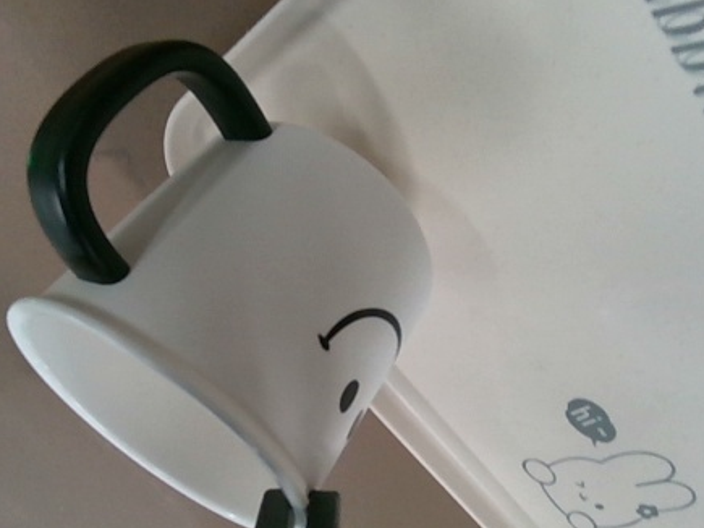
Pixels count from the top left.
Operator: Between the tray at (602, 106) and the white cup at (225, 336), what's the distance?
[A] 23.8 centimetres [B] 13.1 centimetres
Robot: [B] 13.1 centimetres
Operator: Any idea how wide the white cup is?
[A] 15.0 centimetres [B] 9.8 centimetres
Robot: [B] 9.8 centimetres
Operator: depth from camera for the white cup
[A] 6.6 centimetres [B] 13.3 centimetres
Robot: [B] 13.3 centimetres
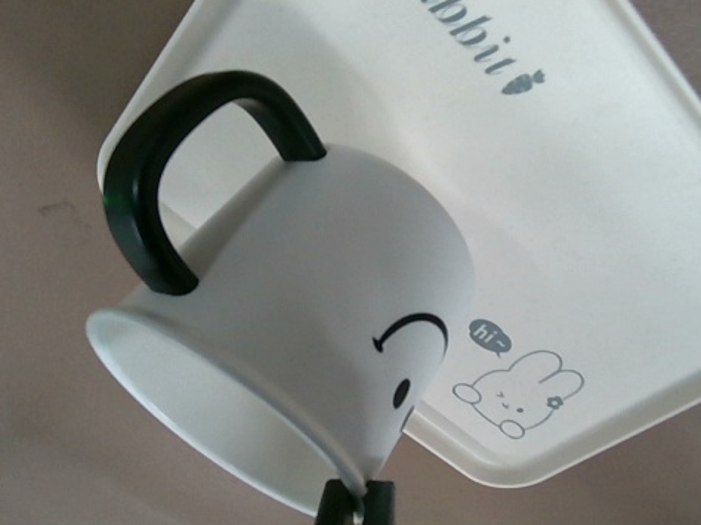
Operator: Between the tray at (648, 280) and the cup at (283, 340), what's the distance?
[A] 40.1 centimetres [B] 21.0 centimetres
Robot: [B] 21.0 centimetres
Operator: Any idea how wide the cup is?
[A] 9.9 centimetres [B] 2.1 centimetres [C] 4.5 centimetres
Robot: [A] 9.9 centimetres
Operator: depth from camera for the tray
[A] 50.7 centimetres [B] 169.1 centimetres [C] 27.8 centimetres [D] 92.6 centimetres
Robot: [C] 27.8 centimetres
